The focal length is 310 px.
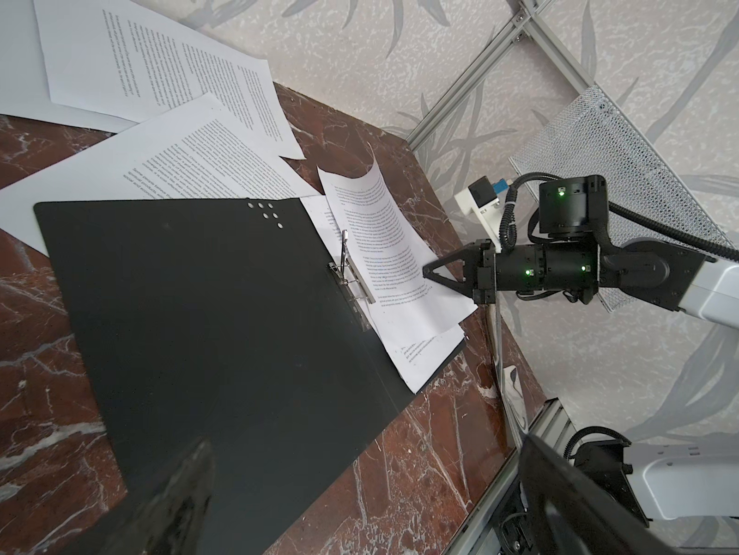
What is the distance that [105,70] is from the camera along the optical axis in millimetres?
343

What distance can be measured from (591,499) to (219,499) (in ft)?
0.838

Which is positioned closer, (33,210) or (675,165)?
(33,210)

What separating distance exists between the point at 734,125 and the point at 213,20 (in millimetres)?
866

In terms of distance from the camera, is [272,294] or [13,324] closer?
[13,324]

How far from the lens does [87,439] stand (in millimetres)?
202

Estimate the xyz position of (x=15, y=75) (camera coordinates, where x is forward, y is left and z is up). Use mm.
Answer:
(278, 323, 172)

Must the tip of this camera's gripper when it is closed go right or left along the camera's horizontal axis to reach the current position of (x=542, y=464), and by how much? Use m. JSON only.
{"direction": "right", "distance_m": 0.048}

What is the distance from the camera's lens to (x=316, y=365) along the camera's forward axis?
341mm

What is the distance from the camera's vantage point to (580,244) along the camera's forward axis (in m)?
0.375

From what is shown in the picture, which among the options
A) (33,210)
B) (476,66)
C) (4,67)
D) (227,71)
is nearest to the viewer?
(33,210)

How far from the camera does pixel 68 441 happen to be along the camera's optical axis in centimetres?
19.7

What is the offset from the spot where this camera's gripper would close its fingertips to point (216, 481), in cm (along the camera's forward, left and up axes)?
(14.2, 11.5, -9.5)

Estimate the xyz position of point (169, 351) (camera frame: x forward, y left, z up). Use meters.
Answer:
(0.256, 0.167, -0.057)

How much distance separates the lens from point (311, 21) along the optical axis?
0.544 m

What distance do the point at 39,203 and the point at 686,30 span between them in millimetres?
949

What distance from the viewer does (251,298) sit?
0.328m

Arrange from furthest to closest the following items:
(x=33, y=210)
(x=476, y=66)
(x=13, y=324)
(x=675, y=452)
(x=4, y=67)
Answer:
(x=476, y=66)
(x=675, y=452)
(x=4, y=67)
(x=33, y=210)
(x=13, y=324)

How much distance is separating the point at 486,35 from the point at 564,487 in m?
0.903

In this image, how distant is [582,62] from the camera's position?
653mm

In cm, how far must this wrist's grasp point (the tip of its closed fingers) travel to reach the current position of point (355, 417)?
26.6

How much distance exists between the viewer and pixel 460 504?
15.07 inches

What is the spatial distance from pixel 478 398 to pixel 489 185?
1.050 ft

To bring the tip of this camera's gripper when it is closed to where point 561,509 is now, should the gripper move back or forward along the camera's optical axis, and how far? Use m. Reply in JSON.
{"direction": "back", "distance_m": 0.019}

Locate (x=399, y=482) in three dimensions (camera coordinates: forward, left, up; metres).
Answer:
(0.342, -0.033, -0.210)

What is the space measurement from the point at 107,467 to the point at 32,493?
3.4 centimetres

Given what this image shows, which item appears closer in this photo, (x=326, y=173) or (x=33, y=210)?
(x=33, y=210)
